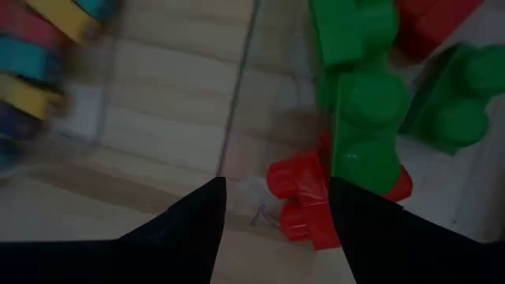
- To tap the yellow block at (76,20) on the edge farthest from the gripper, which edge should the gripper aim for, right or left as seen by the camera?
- Left.
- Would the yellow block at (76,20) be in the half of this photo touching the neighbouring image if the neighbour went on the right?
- No.
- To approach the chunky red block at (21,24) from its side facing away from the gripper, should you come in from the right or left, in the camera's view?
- Left.
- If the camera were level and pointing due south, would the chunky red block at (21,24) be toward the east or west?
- East.
